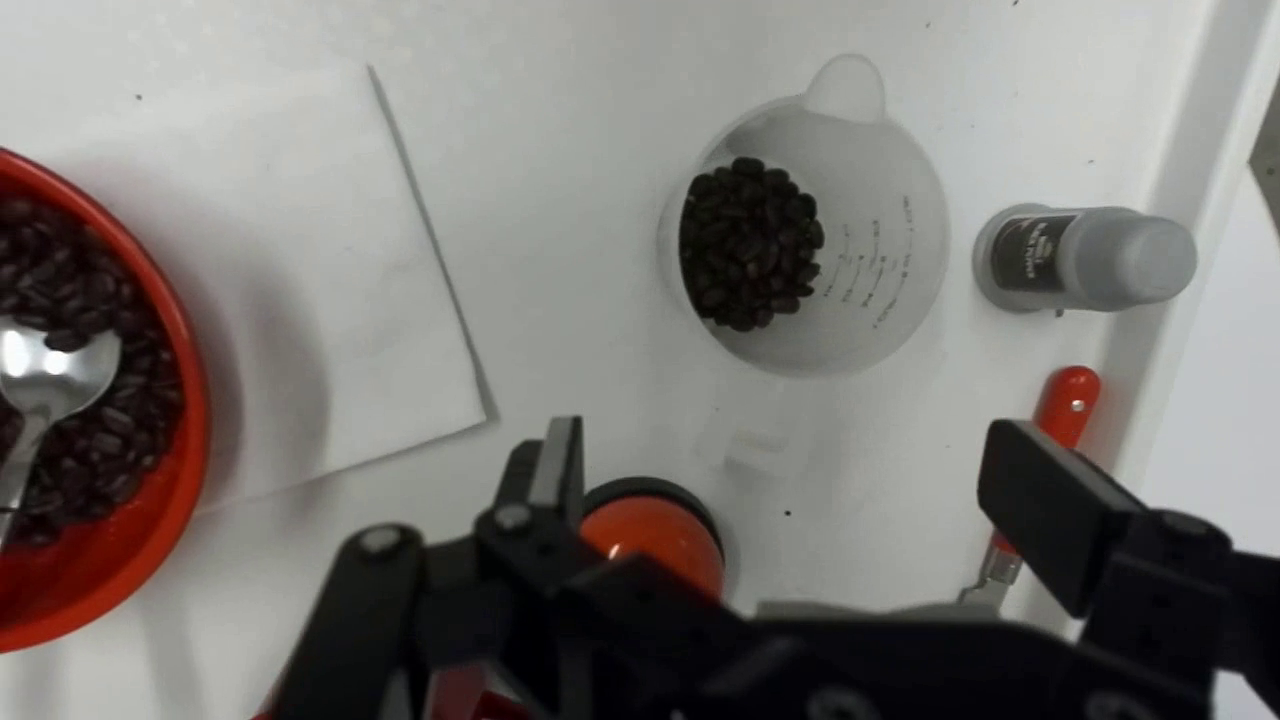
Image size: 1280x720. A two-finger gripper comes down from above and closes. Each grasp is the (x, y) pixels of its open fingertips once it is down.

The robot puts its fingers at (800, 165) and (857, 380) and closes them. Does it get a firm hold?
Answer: Yes

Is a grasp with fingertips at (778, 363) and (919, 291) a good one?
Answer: No

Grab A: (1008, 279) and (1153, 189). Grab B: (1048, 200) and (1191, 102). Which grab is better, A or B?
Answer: A

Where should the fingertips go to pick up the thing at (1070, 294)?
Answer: [[1075, 338], [1098, 177]]

